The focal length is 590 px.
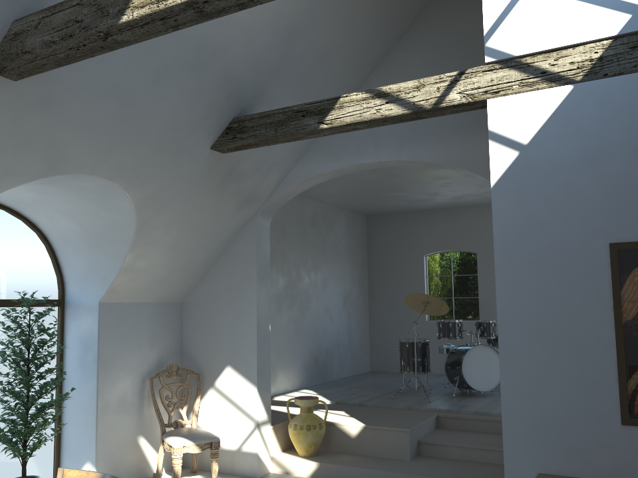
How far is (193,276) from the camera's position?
642 centimetres

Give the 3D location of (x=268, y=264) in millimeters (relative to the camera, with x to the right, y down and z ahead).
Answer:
(-553, 284, 6443)

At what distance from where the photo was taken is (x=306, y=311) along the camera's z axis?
29.9ft

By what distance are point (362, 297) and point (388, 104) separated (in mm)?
6974

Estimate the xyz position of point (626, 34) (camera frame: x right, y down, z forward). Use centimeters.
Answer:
(185, -123, 357)

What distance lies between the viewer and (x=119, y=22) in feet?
9.27

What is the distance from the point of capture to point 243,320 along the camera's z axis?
246 inches

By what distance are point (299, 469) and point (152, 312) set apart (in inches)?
88.4

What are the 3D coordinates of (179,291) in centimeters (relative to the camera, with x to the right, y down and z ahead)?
(-154, 58, 647)

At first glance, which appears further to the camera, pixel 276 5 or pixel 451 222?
pixel 451 222

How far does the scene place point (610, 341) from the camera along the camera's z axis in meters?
3.44

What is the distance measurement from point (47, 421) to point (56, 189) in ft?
6.83

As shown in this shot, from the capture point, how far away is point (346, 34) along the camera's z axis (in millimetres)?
5119

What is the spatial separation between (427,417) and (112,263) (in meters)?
3.79

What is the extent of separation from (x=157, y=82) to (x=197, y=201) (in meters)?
1.51

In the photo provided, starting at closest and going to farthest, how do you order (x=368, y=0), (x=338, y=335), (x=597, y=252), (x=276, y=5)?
1. (x=597, y=252)
2. (x=276, y=5)
3. (x=368, y=0)
4. (x=338, y=335)

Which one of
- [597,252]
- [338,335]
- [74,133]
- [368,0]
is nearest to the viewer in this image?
[597,252]

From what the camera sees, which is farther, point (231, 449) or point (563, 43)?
point (231, 449)

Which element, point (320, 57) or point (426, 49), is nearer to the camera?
point (320, 57)

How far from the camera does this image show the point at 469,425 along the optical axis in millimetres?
6625

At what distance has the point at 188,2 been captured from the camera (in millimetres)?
2636

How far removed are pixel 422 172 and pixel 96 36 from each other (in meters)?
5.34

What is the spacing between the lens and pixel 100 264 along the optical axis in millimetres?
5609
